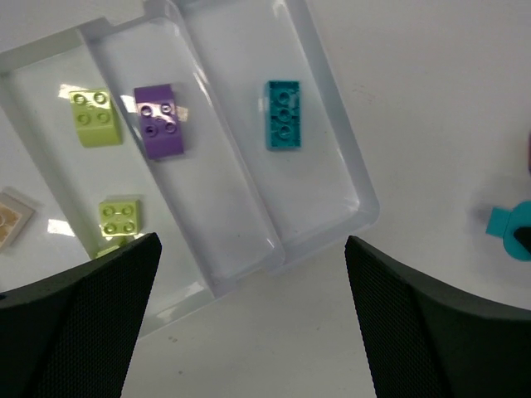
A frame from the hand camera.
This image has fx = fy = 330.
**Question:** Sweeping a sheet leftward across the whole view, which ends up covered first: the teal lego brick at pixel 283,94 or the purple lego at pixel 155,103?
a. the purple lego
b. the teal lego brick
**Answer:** b

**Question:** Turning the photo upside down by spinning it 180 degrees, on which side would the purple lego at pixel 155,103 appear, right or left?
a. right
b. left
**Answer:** a

